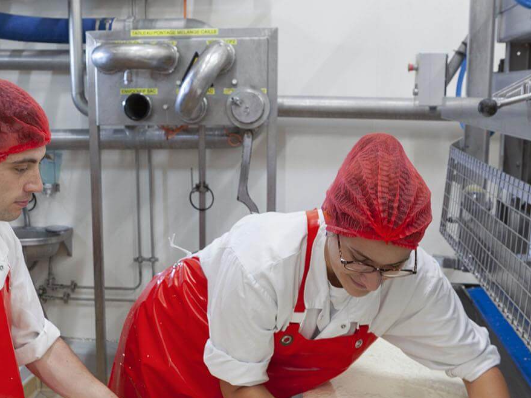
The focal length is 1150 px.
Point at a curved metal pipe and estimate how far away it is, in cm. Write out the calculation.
Pixel: (135, 57)
Endpoints: (90, 57), (177, 57)
Size in the image = 177 - 90 = 87 px
Real size ≈ 30.6 cm
Depth = focal length · real size / size in the image = 1150 · 30.6 / 87 = 404.5 cm
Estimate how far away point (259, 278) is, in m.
2.44
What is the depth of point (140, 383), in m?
2.87
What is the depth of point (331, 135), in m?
4.84
